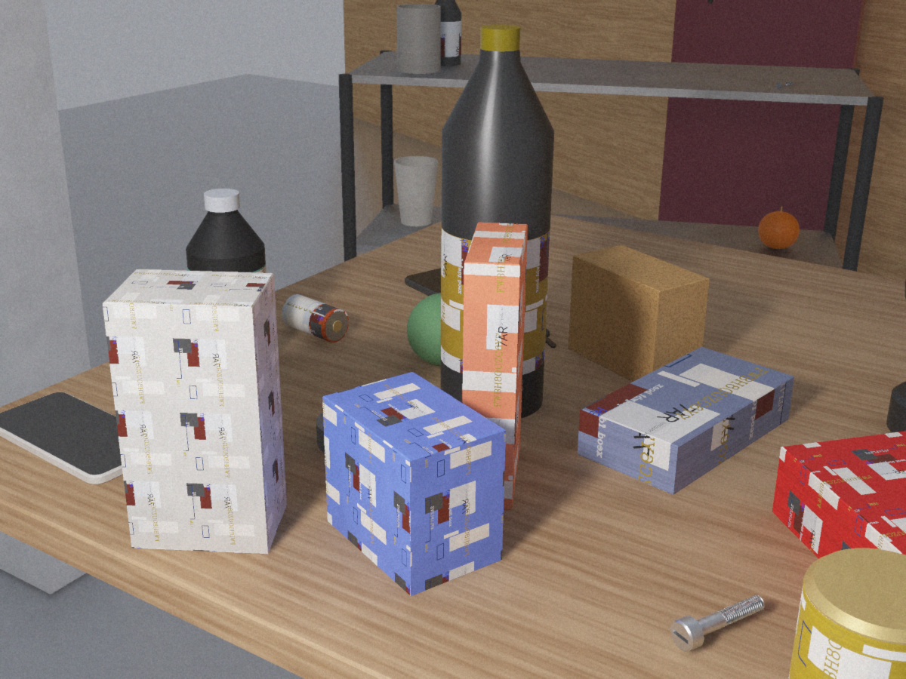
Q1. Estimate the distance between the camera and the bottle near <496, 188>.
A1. 0.851 meters

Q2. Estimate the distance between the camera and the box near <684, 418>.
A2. 0.846 meters

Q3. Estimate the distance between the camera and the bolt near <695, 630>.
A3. 0.649 meters

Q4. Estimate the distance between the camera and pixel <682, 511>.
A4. 0.801 meters

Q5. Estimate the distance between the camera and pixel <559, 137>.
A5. 4.364 meters

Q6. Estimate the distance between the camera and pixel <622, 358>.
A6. 1.006 meters

